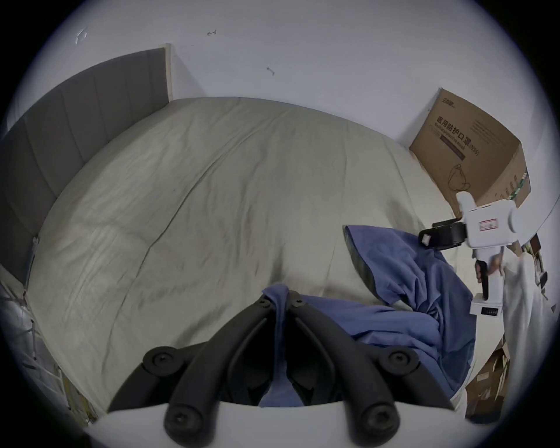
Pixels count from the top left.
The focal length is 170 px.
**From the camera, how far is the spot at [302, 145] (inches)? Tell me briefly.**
I'd estimate 16.7 inches.

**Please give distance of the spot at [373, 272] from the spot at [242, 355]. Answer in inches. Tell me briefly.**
approx 9.3 inches

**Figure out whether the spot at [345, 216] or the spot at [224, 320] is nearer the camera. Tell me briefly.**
Should be the spot at [224, 320].

